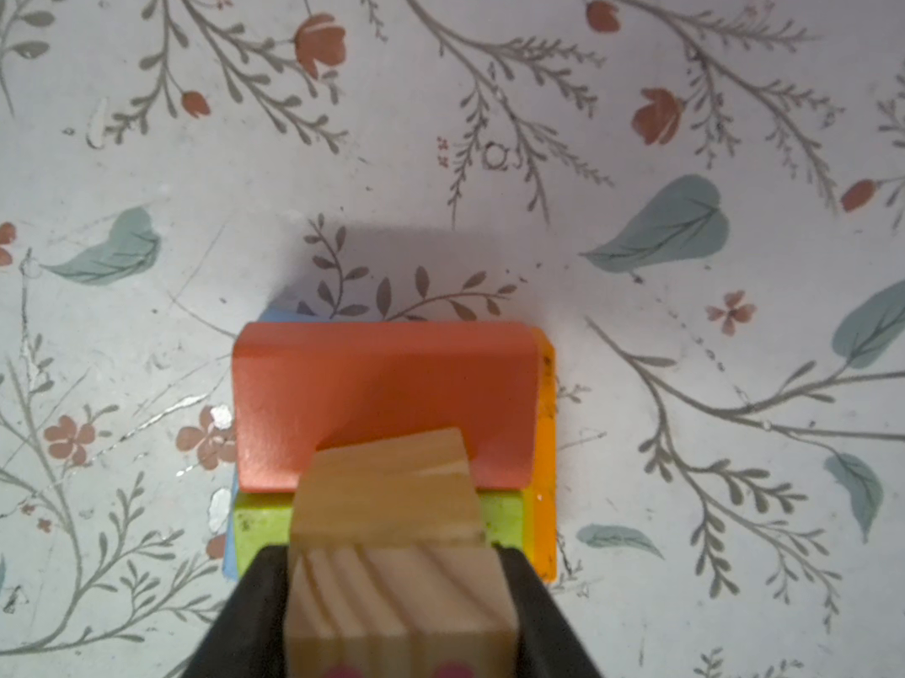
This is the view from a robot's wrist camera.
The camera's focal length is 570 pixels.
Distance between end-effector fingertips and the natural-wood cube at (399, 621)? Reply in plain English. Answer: The gap between the jaw tips and the natural-wood cube at (399, 621) is about 2.7 centimetres.
